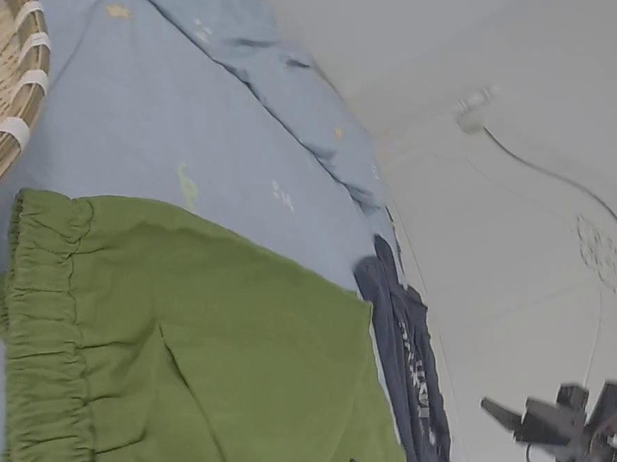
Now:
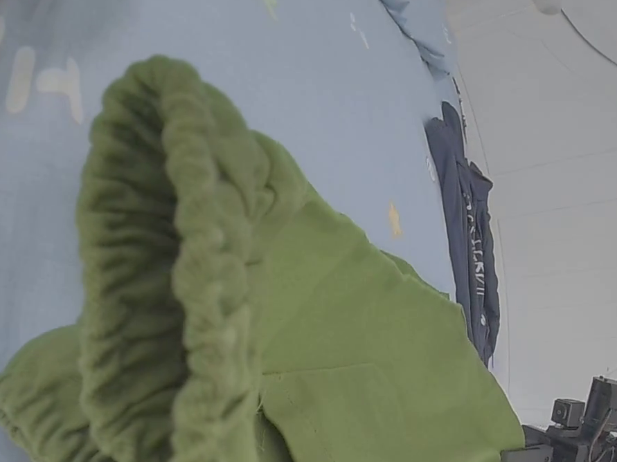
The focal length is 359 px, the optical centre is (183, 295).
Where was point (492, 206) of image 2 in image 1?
[429, 324]
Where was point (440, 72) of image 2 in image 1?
[370, 207]
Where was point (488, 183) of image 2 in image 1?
[424, 307]
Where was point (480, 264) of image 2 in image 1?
[423, 386]
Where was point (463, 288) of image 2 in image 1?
[402, 415]
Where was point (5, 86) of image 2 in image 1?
out of view
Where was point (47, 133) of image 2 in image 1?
out of view
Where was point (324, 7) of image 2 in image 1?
[246, 183]
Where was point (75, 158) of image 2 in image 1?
out of view
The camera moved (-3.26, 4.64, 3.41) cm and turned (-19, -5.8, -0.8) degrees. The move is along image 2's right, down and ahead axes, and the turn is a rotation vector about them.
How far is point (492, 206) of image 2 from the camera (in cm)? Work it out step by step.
Same point in image 1: (429, 324)
Lens distortion: too large to triangulate
Depth by eye: about 77.7 cm
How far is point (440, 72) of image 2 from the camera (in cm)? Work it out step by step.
Same point in image 1: (370, 207)
Lens distortion: too large to triangulate
Depth by eye: about 63.9 cm
